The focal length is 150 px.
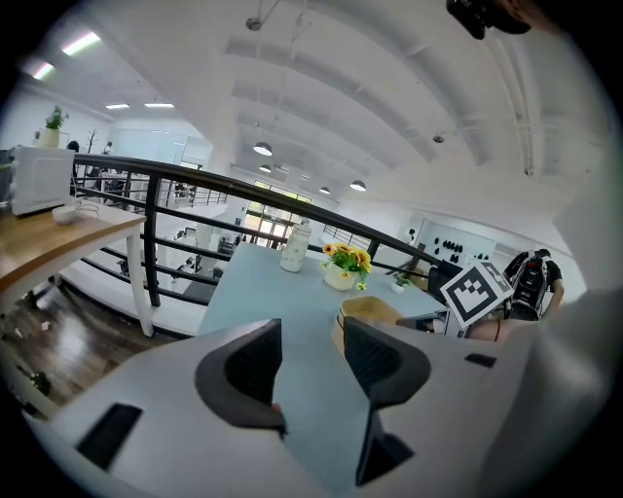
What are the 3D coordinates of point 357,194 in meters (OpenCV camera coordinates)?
(1.945, -2.299, 5.749)

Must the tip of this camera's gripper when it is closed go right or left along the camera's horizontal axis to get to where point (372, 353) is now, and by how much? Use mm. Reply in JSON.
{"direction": "right", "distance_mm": 24}

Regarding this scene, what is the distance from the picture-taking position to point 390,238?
3.335ft

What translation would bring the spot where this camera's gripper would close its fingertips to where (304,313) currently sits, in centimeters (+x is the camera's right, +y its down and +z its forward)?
(-2.3, 9.7, 22.0)

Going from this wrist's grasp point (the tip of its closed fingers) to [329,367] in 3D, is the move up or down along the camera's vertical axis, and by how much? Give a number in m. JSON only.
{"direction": "down", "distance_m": 0.144}

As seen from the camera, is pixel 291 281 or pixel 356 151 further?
pixel 356 151

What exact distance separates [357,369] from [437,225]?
19.867ft

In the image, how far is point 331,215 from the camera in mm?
816

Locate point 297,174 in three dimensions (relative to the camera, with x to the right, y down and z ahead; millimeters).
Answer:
(-550, -3144, 5789)

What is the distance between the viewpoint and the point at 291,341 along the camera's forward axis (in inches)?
9.45

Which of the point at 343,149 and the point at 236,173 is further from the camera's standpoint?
the point at 236,173

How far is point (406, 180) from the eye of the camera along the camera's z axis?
12.972ft

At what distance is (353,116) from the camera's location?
2.775 meters

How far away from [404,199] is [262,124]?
16.255 feet

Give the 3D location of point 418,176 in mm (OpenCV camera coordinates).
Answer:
(3218, -2195, 3601)

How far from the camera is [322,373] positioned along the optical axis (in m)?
0.193

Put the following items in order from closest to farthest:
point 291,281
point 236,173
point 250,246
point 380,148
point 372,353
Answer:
point 372,353, point 291,281, point 250,246, point 380,148, point 236,173

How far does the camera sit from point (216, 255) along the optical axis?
0.747 meters

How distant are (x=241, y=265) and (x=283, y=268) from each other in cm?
14.8

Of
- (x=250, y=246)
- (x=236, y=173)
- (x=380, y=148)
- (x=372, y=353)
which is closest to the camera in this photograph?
(x=372, y=353)

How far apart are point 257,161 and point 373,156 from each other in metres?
4.340

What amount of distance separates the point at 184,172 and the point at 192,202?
460.1 cm

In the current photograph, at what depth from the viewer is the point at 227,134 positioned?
355.8 centimetres

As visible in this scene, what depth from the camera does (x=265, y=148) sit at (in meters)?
3.178

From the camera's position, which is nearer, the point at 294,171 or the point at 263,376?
the point at 263,376

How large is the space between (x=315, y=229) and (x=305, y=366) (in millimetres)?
6367

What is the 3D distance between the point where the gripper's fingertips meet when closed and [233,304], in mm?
239
